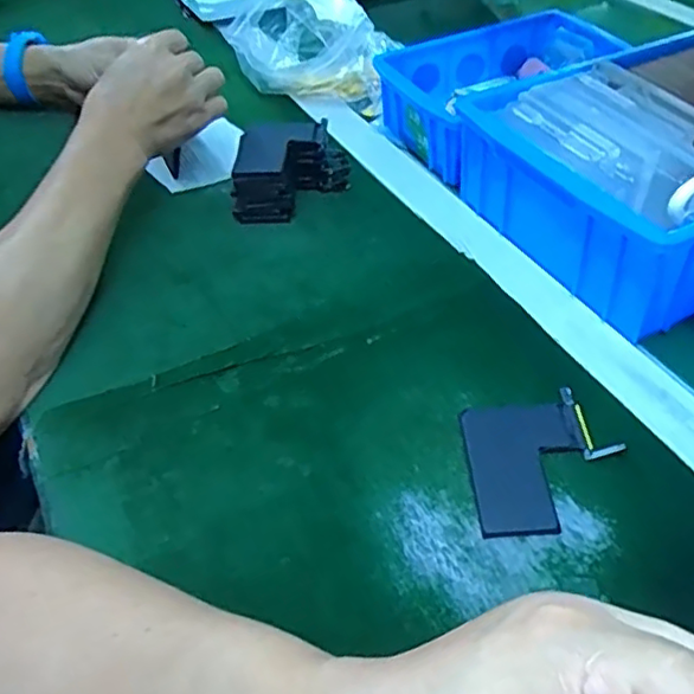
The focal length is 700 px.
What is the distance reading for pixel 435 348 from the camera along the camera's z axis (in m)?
0.424

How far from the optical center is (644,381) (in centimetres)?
39.8

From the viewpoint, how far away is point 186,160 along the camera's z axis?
0.622 m

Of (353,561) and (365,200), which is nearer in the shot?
(353,561)

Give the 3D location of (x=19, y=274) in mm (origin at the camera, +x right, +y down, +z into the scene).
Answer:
(-184, -41, 401)

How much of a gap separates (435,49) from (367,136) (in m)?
0.098

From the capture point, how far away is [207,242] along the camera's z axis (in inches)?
20.56

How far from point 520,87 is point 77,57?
0.413 m

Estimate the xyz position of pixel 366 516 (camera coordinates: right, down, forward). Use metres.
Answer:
(0.010, 0.084, 0.347)

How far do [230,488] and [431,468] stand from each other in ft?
0.339

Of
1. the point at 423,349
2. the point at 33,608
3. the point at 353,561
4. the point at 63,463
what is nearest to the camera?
the point at 33,608

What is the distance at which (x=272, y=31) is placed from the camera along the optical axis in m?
0.697

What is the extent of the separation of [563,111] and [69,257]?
34.0cm

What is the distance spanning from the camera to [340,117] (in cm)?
63.8

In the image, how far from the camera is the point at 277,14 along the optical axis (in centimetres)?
68.2

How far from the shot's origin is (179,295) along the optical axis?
47.7 cm

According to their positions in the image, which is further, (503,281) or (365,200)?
(365,200)

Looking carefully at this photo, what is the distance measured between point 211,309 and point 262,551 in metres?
0.182

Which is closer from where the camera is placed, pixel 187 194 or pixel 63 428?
pixel 63 428

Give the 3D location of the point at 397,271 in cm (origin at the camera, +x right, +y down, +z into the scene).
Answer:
(3.5, -5.2, 48.2)

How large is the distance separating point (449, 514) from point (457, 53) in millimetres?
450

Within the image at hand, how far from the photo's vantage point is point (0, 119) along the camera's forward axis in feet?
2.283

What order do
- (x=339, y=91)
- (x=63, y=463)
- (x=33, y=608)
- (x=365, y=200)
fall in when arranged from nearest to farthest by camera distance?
(x=33, y=608) → (x=63, y=463) → (x=365, y=200) → (x=339, y=91)
